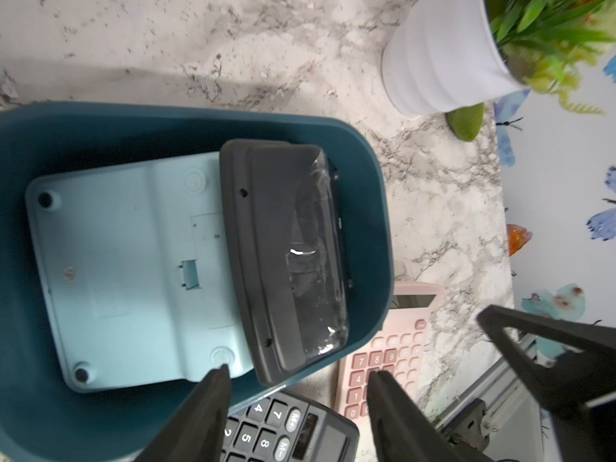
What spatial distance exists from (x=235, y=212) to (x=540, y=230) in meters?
0.585

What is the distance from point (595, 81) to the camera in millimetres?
396

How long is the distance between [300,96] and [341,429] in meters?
0.296

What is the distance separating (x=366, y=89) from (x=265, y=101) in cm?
13.0

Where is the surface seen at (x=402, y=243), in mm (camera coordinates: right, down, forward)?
(116, 16, 328)

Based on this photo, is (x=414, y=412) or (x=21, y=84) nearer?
(x=414, y=412)

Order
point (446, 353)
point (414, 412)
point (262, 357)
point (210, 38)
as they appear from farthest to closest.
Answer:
point (446, 353) → point (210, 38) → point (262, 357) → point (414, 412)

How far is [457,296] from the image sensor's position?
0.390 metres

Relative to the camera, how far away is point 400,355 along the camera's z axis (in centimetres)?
28.9

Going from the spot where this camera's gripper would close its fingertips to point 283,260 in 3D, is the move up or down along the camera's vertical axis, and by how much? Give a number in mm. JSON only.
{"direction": "up", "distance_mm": 38}

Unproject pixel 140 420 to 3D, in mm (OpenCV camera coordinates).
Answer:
(-96, 101, 142)

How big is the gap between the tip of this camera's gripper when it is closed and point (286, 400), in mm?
153

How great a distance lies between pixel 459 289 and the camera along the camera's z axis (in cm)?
39.2

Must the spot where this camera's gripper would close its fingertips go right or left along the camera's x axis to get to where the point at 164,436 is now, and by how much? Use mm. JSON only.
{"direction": "left", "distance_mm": 32}

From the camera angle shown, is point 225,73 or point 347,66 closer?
point 225,73

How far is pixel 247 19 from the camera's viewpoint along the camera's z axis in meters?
0.227

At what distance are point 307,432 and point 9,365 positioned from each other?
20.6 cm

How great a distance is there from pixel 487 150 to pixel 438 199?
15.9 centimetres

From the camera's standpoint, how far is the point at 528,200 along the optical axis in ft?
1.616

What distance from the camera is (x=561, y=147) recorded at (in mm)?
442

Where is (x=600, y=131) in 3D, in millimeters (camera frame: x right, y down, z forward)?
(433, -139, 405)

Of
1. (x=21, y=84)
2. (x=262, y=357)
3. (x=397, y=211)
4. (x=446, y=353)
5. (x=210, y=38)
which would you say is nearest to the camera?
(x=262, y=357)

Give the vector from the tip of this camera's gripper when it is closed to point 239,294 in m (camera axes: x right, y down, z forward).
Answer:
(-0.029, -0.023, 0.028)

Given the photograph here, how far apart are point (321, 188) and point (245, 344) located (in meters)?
0.088

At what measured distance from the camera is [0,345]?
0.357 ft

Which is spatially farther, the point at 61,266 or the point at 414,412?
the point at 61,266

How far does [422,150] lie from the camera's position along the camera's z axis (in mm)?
353
